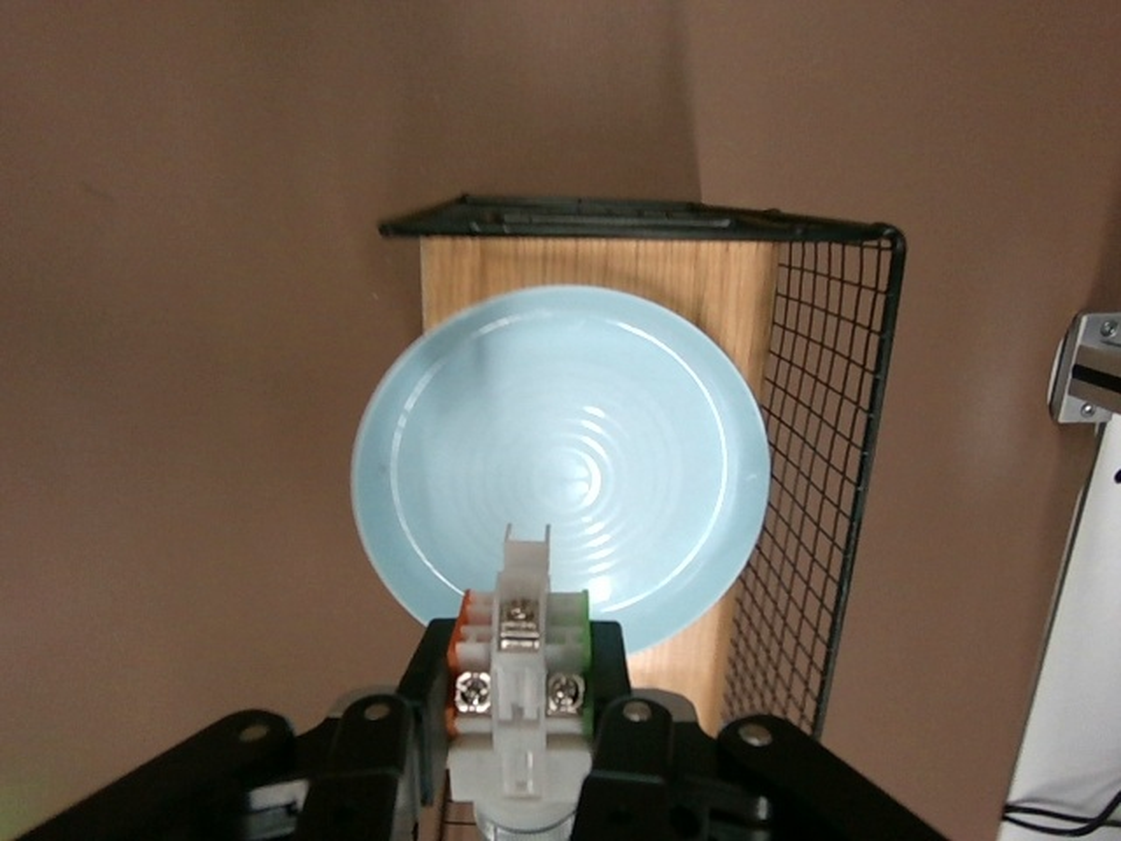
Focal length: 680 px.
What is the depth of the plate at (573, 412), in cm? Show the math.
Real size ≈ 18.0 cm
Edges: (358, 432), (766, 491)
Size in pixels = √((766 − 358)² + (491 − 432)²) = 412 px
Distance from the camera = focal length × real size / size in pixels = 680 × 18.0 / 412 = 29.7 cm
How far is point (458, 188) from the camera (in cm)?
42.2
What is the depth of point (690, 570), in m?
0.327
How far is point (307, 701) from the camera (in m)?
0.537
